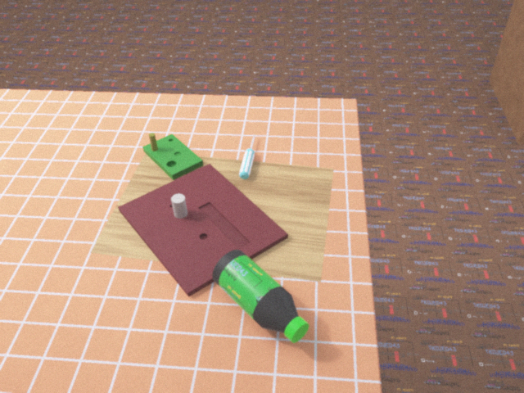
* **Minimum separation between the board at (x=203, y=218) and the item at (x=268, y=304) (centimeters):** 0.8 cm
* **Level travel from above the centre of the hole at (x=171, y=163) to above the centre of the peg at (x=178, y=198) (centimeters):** 12.7 cm
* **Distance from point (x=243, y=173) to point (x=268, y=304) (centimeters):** 30.2 cm
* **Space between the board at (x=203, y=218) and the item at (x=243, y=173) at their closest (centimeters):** 2.2 cm
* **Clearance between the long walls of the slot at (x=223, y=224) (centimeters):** 2.2 cm
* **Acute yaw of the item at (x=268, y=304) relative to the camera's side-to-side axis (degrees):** 49 degrees
